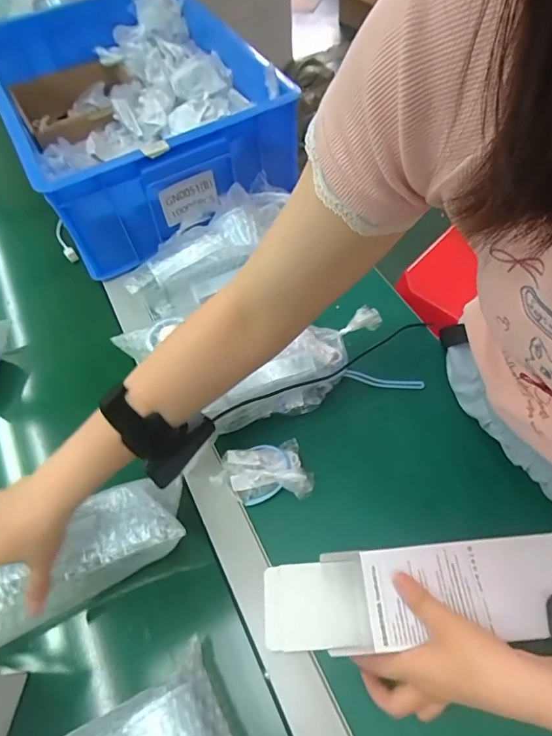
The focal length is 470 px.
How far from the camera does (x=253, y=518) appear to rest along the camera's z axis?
0.480 m

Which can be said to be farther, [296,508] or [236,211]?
[236,211]

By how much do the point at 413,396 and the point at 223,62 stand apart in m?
0.582

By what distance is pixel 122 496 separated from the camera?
0.441m

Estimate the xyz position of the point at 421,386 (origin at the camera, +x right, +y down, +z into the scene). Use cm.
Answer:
(16.7, 2.1, 53.4)

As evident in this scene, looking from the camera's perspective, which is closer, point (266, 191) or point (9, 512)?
point (9, 512)

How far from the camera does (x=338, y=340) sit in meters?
0.539

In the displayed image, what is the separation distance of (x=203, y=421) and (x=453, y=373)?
272 millimetres

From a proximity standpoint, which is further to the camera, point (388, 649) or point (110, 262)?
point (110, 262)

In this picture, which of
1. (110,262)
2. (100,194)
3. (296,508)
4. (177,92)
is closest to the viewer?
(296,508)

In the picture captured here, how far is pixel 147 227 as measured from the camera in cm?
61.9

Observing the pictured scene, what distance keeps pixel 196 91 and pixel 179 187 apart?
0.207 metres

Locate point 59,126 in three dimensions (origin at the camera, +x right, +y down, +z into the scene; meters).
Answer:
(-0.334, -0.374, 0.718)

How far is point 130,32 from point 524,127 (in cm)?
87.3

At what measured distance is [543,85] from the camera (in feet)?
0.435

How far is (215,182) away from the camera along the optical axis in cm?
62.5

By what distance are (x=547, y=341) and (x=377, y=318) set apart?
301mm

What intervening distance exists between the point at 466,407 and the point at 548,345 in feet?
0.935

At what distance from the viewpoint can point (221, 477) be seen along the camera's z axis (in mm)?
489

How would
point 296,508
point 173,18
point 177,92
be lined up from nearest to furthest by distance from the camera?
1. point 296,508
2. point 177,92
3. point 173,18

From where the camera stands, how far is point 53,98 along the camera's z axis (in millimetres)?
832

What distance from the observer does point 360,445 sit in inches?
20.08

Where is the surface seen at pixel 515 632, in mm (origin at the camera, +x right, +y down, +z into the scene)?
(179, 197, 349)
